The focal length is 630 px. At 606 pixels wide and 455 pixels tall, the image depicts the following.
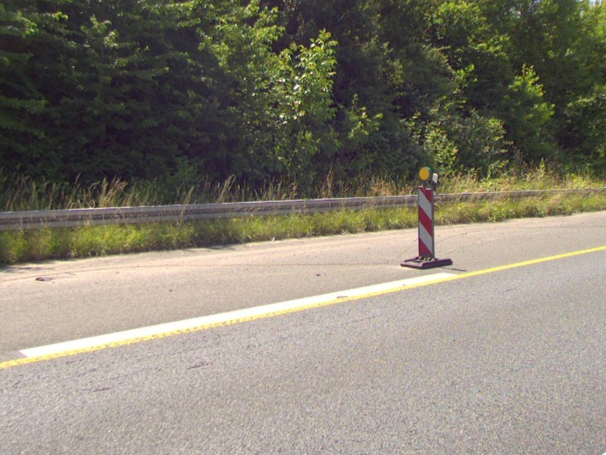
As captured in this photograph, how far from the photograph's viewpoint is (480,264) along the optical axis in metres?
9.71

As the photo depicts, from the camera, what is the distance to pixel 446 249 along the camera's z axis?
456 inches

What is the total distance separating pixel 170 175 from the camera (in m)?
14.6

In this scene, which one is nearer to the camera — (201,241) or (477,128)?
(201,241)

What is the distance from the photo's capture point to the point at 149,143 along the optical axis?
55.2 ft

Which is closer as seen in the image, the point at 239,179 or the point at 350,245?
the point at 350,245

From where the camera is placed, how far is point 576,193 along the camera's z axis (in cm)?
2056

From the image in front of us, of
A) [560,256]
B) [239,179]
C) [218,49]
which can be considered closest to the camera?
[560,256]

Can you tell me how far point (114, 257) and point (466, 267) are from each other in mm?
5681

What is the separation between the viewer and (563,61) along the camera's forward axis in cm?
3176

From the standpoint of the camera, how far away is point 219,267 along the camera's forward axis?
376 inches

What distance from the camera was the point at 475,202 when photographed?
1775 cm

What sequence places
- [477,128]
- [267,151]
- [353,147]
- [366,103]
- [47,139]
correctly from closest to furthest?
1. [47,139]
2. [267,151]
3. [353,147]
4. [366,103]
5. [477,128]

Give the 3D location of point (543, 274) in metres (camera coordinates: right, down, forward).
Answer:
(3.36, 0.62, 9.03)

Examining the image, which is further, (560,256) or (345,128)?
(345,128)

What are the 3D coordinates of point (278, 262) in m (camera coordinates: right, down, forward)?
(-0.39, 0.52, 10.16)

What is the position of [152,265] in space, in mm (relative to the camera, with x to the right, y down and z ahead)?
(-2319, 563, 9729)

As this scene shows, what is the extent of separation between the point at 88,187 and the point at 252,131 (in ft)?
15.9

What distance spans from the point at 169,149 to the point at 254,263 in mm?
7582

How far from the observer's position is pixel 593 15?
39990mm

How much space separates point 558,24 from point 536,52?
2162 mm

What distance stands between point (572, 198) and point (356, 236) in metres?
11.6

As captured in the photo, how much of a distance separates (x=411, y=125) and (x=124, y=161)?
11459 mm
